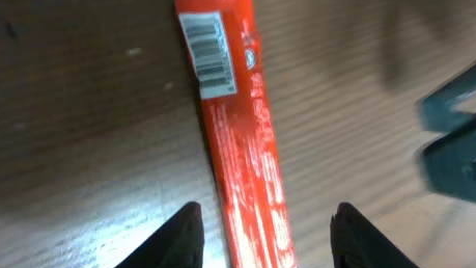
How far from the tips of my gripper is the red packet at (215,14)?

Approximately 3.2 inches.

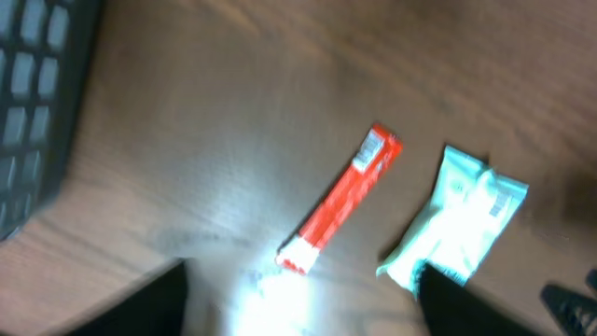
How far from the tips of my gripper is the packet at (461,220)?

Approximately 8.4 inches.

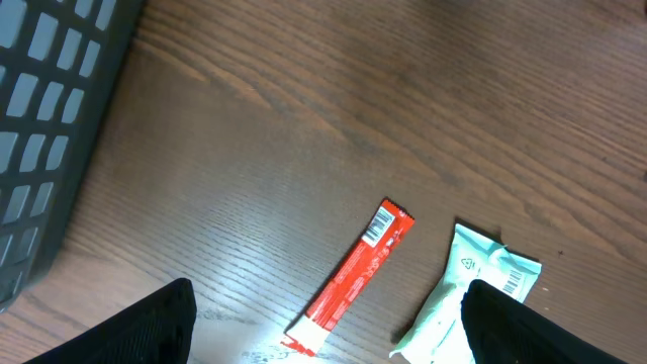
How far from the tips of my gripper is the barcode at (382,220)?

Approximately 7.7 inches.

